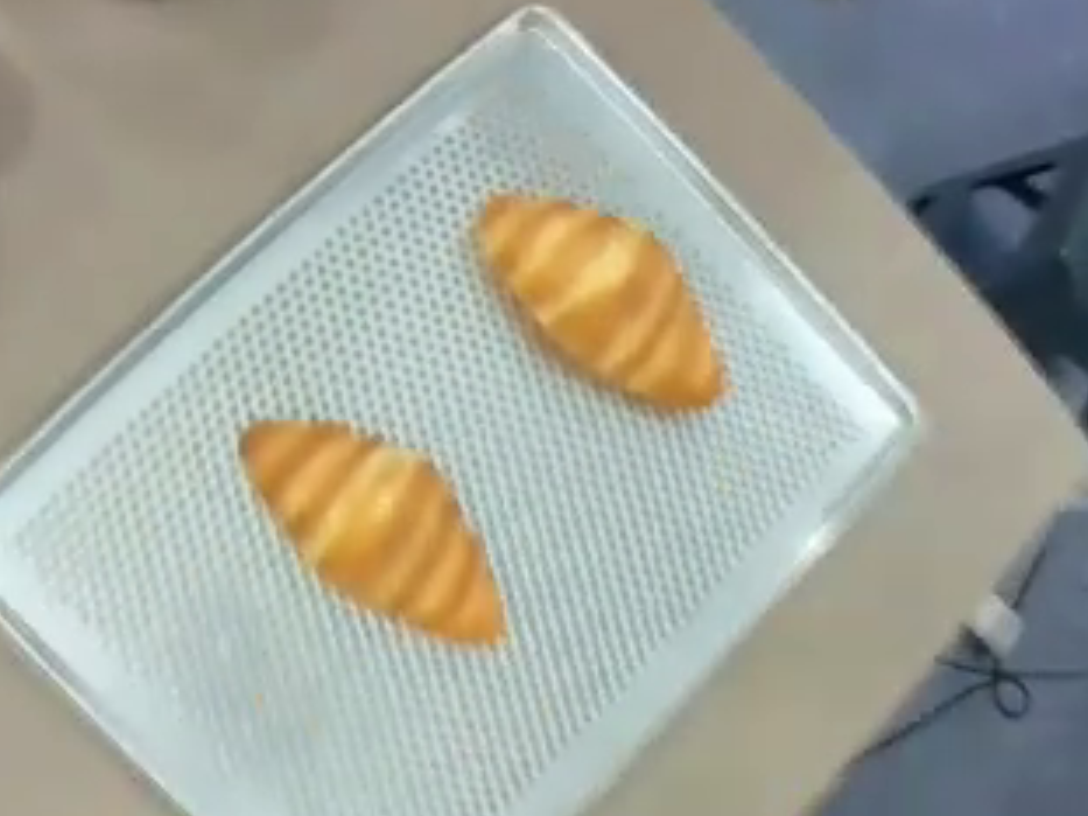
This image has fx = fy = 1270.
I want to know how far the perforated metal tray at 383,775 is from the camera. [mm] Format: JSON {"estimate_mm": 586}
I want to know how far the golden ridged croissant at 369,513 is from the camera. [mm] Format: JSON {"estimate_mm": 546}
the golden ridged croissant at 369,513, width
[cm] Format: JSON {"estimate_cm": 6.8}
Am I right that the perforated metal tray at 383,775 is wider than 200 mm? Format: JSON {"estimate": true}
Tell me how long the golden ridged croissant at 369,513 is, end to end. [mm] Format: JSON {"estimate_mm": 140}
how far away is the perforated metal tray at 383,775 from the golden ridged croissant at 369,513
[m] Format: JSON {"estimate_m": 0.130}
